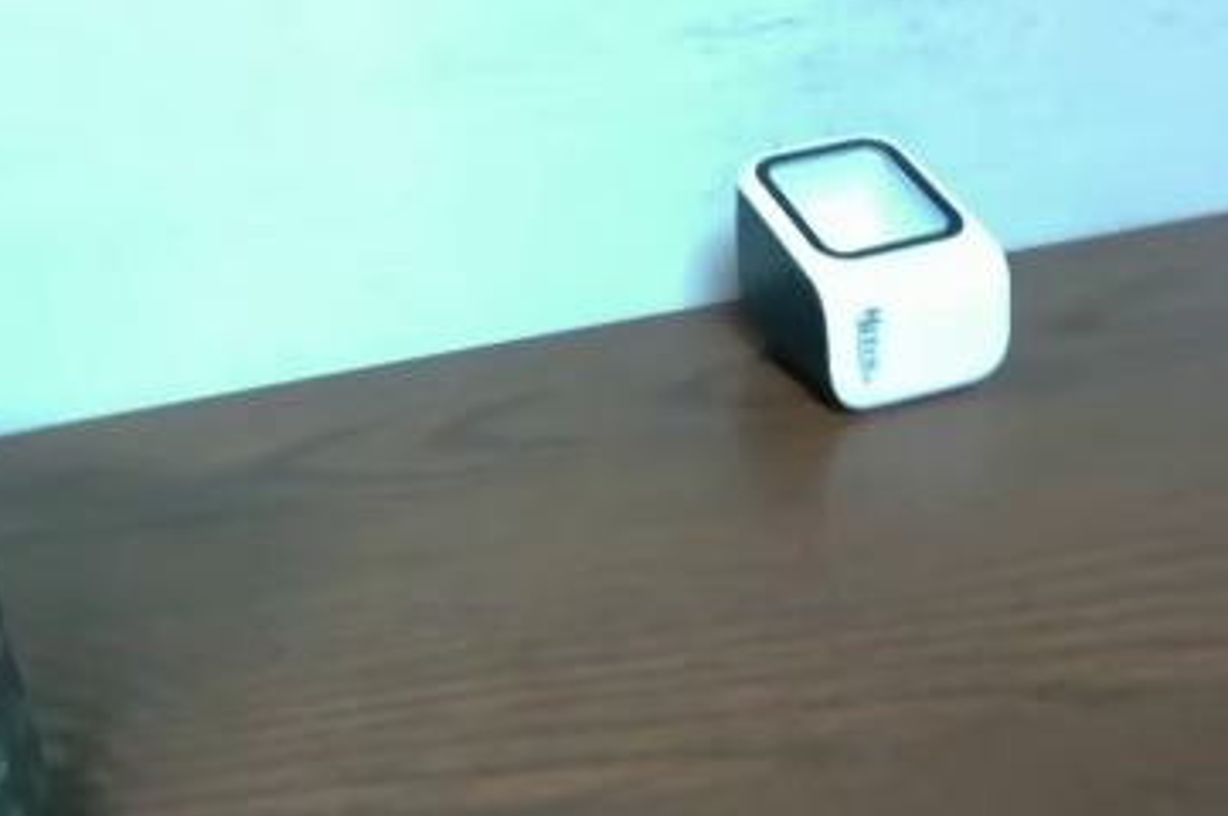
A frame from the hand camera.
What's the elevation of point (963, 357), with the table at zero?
Its height is 1.8 cm.
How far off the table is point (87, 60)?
It's 17.1 cm up.
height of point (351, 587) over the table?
It's 0.0 cm up.
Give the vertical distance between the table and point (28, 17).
Its height is 19.3 cm.
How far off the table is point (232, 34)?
Its height is 17.2 cm.
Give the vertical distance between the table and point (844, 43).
It's 12.4 cm up.
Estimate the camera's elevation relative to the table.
It's 23.8 cm up.
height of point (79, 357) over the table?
Its height is 3.2 cm.
